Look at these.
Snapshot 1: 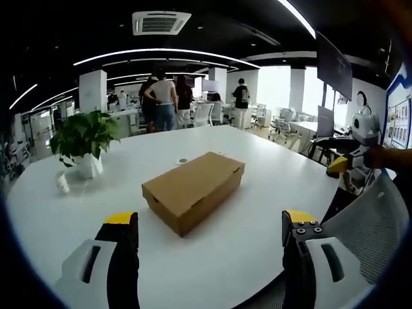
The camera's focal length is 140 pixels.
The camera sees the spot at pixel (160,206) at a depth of 28.8 cm.
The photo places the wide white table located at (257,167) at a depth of 61.5 cm.
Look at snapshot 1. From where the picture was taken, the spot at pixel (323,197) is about 39.1 cm away.
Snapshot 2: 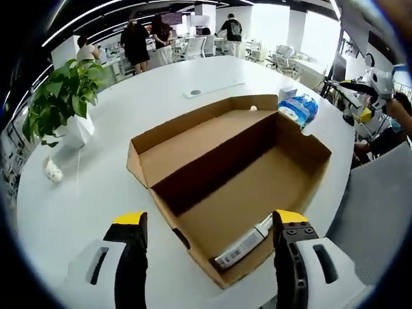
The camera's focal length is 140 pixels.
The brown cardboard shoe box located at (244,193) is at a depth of 24.4 cm.
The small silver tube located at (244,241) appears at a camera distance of 16.5 cm.
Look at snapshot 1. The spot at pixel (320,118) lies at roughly 69.5 cm from the camera.
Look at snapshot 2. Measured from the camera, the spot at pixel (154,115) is 40.7 cm away.
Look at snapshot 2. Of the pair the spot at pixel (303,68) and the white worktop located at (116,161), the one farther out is the spot at pixel (303,68).
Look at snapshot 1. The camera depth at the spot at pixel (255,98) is 563.7 cm.
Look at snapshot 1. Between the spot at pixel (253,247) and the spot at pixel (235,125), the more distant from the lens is the spot at pixel (235,125).
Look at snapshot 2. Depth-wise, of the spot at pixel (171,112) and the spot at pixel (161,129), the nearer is the spot at pixel (161,129).
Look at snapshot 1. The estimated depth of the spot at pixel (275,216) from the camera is 34.5 cm.
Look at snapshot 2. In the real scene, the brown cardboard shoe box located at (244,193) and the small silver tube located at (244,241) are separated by 9.7 cm, point to point.
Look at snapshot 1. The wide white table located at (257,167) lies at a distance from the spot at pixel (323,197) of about 34.2 cm.
